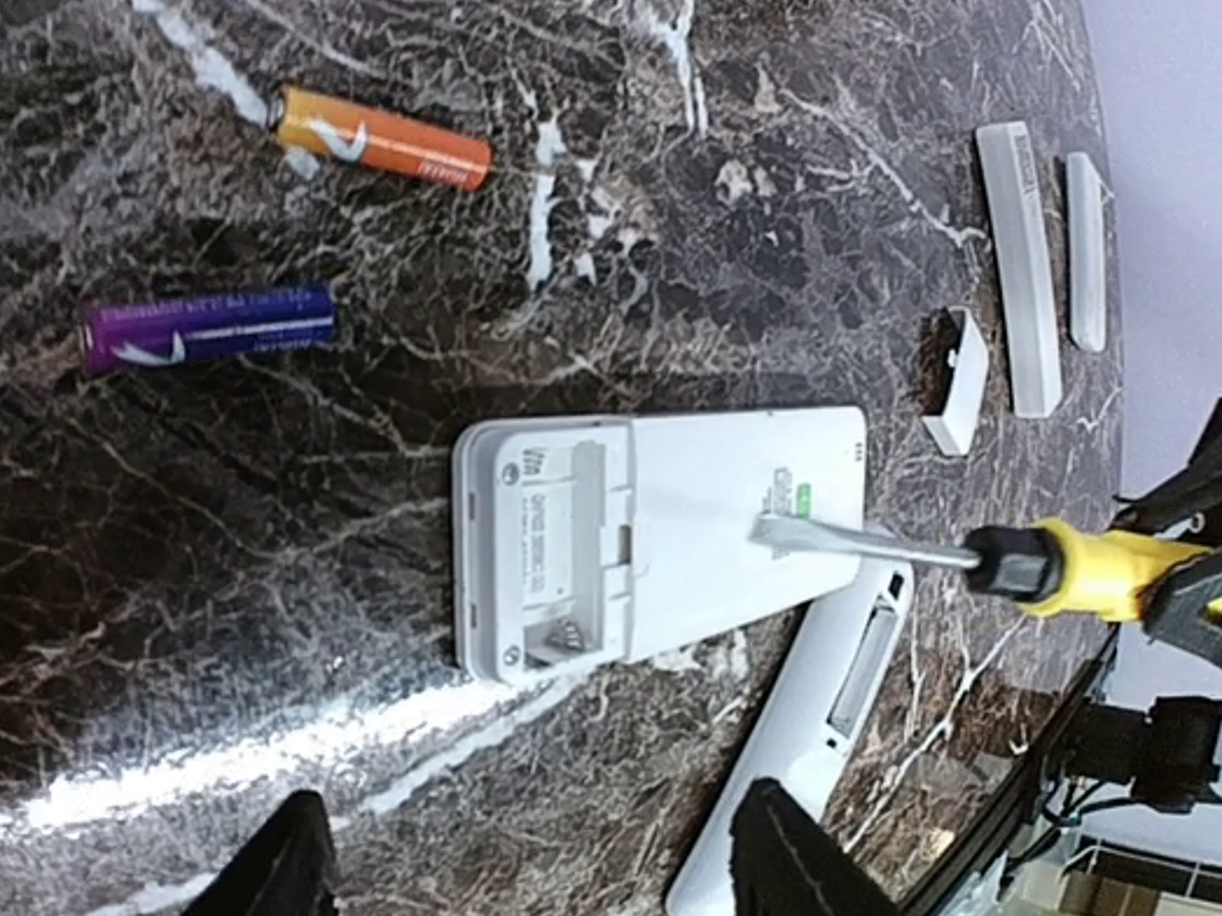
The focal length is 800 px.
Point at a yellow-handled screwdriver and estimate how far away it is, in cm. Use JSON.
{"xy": [1047, 566], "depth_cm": 12.3}
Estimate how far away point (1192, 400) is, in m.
0.560
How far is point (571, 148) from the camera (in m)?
0.177
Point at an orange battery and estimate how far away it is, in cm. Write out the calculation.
Location: (328, 127)
Edges: (371, 168), (385, 113)
Apparent size = sqrt((385 - 371)^2 + (168 - 113)^2) = 57 px
Actual size ≈ 1.0 cm
Depth = focal length * actual size / apparent size = 800 * 1.0 / 57 = 14.0 cm
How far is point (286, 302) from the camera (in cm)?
13.1
